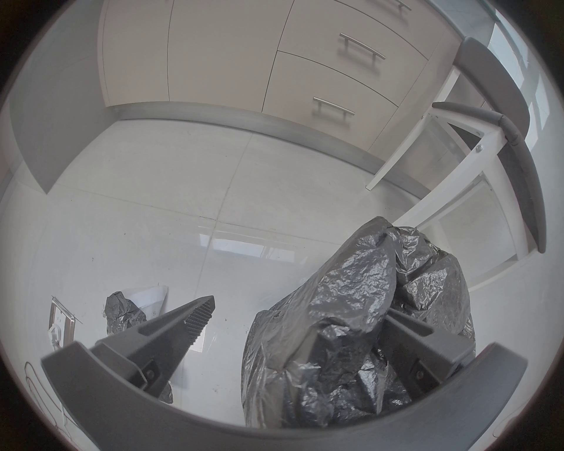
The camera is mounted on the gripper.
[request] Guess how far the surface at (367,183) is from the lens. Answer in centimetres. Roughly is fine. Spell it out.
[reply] sixty-two centimetres
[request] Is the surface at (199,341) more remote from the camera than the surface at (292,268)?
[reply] no
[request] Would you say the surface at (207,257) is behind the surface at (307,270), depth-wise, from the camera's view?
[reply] no
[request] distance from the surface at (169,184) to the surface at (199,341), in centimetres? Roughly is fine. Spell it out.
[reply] thirty-eight centimetres
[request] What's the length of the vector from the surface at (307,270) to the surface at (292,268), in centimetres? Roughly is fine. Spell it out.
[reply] four centimetres
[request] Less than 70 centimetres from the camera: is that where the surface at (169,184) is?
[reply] yes
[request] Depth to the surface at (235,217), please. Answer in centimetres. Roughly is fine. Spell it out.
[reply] thirty-six centimetres
